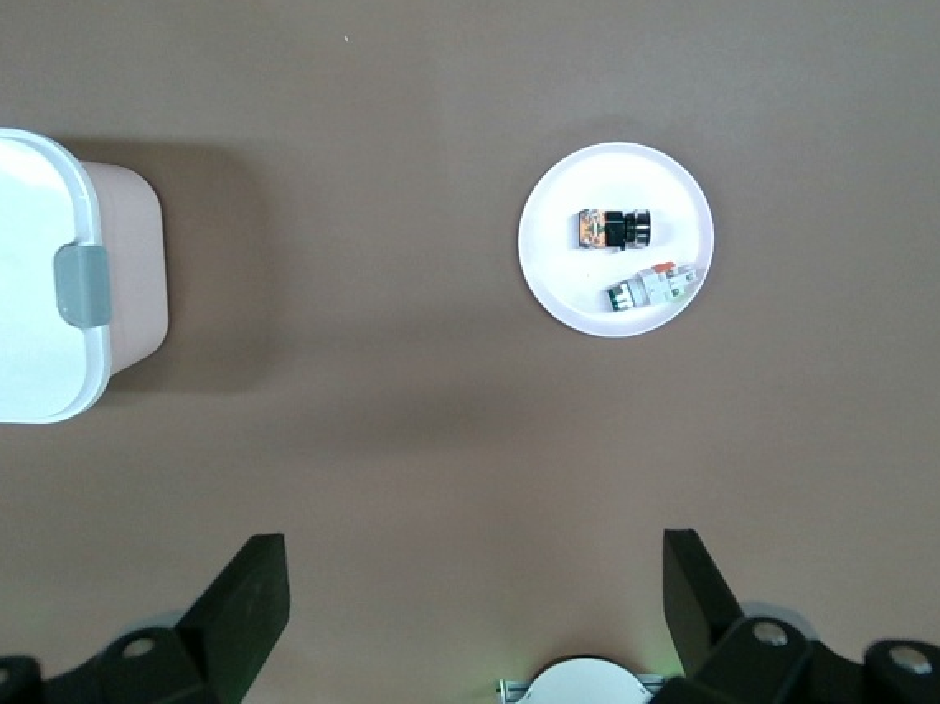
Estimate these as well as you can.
For the white plate seen at (x=624, y=177), the width is 7 inches.
The picture puts the white plate seen at (x=624, y=177) at a depth of 24 inches.
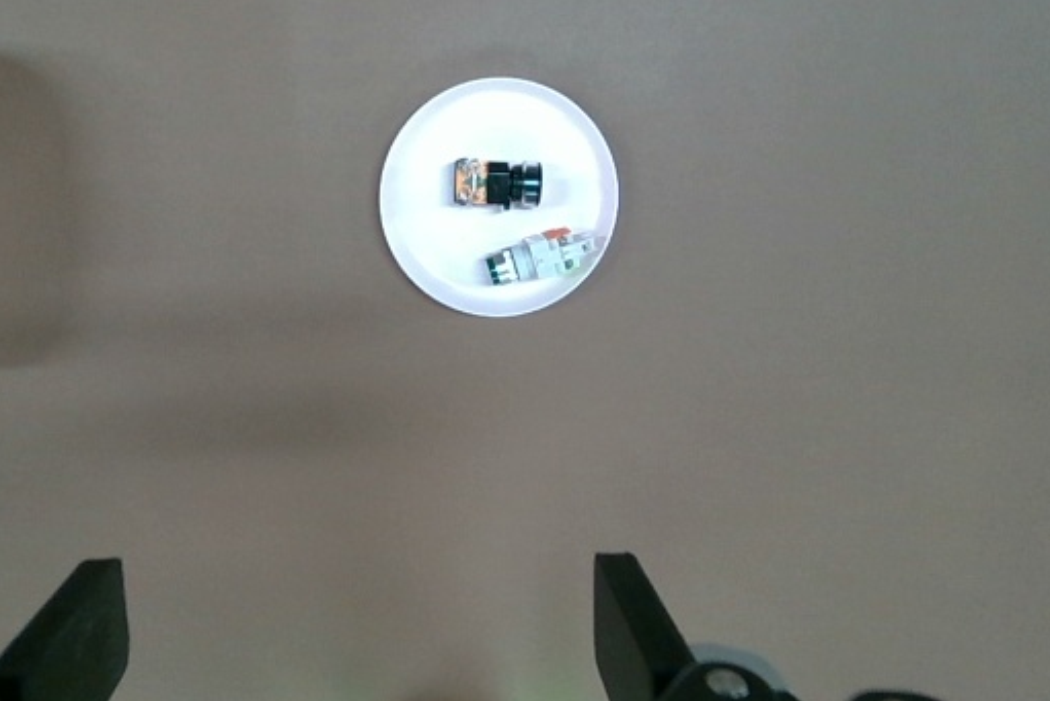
The picture puts the white plate at a depth of 24 inches.
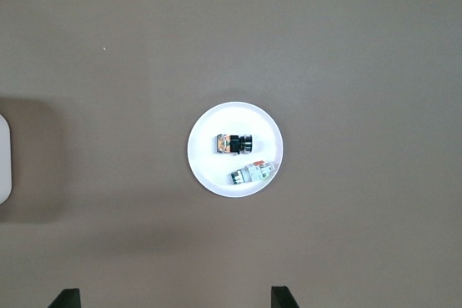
The picture puts the white plate seen at (x=231, y=118) at a depth of 25 inches.
